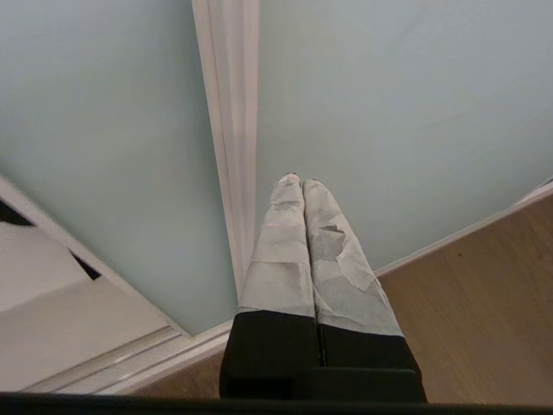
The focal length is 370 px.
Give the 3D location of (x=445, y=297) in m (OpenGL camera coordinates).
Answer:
(0.502, -0.266, -1.102)

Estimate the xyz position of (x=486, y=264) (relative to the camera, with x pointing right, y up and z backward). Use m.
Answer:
(0.649, -0.177, -1.149)

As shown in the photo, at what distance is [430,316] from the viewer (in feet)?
3.517

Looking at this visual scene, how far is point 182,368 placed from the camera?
917 mm

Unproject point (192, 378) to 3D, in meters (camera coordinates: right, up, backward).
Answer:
(-0.210, -0.428, -0.913)

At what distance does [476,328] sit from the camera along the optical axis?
3.475ft

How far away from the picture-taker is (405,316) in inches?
42.06

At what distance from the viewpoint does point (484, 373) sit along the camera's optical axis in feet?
3.274

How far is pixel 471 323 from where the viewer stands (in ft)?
3.491

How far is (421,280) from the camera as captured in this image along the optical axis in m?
1.126

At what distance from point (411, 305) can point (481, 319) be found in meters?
0.201

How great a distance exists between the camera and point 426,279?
1128mm

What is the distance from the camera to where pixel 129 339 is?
93.1cm
